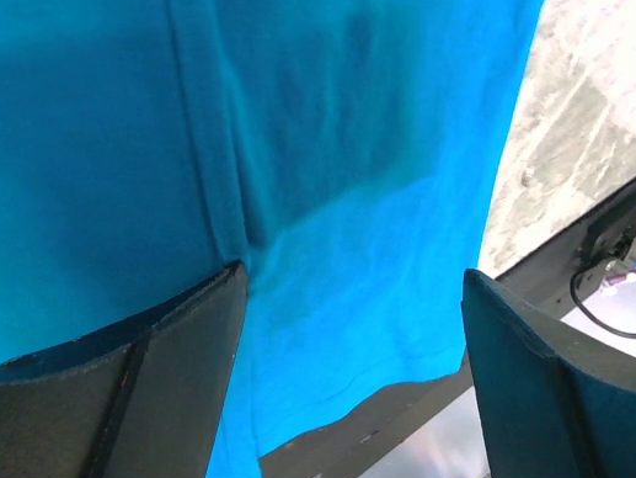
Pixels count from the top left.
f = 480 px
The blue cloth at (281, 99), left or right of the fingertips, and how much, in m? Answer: 0.017 m left.
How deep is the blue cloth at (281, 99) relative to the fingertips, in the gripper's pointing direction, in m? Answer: 0.019 m.
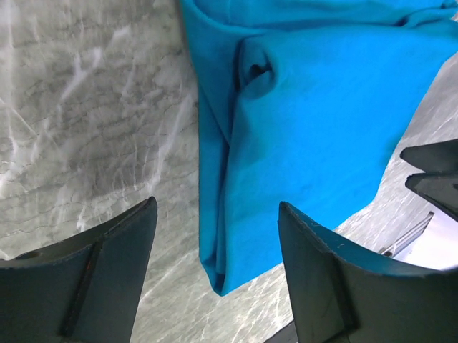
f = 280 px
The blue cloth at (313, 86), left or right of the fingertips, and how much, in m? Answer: 0.055 m right.
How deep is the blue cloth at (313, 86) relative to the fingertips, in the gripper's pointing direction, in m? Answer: 0.061 m.
